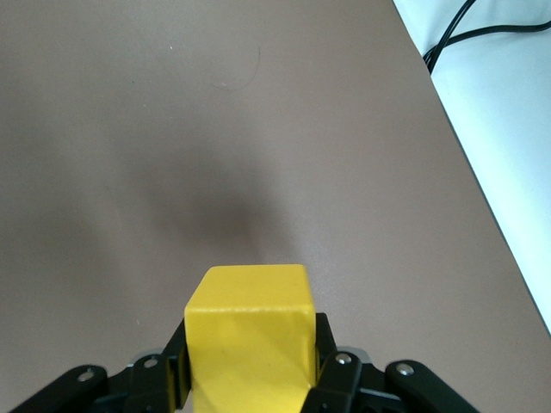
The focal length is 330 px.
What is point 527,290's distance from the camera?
0.321m

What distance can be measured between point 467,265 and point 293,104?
0.734ft

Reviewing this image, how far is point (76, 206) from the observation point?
0.288 meters

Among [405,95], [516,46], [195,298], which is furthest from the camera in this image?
[516,46]

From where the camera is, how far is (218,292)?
0.139m

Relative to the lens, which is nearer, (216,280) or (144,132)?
(216,280)

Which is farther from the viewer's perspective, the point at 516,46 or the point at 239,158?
the point at 516,46

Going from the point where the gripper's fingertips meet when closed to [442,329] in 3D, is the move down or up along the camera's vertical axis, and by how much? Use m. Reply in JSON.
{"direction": "down", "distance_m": 0.055}

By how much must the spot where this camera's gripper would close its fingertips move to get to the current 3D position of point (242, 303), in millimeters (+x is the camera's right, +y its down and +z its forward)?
(-3, -23, -36)

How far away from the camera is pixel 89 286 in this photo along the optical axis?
287 millimetres

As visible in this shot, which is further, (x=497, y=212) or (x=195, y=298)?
(x=497, y=212)

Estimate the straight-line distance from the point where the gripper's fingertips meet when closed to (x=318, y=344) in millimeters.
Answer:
46

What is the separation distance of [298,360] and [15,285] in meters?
0.281

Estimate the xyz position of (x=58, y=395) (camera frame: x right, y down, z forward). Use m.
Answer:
(-0.064, 0.055, 0.096)

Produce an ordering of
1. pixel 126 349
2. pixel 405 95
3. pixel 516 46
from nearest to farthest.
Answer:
1. pixel 126 349
2. pixel 405 95
3. pixel 516 46

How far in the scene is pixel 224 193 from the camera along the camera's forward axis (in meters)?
0.299

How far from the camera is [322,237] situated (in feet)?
0.999

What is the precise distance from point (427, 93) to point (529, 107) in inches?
4.48

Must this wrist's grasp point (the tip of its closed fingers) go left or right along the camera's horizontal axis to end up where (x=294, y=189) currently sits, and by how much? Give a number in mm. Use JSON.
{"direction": "right", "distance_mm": 26}

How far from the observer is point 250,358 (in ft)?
0.411

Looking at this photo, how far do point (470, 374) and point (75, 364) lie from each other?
1.175 feet

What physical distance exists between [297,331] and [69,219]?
0.829 ft

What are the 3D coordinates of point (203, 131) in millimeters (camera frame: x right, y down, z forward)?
(-66, -69, 299)

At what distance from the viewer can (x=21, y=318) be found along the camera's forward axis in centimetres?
28.2

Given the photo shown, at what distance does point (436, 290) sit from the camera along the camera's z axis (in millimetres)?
312

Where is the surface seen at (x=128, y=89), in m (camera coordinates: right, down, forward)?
(-0.133, -0.106, 0.295)

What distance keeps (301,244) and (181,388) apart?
192mm
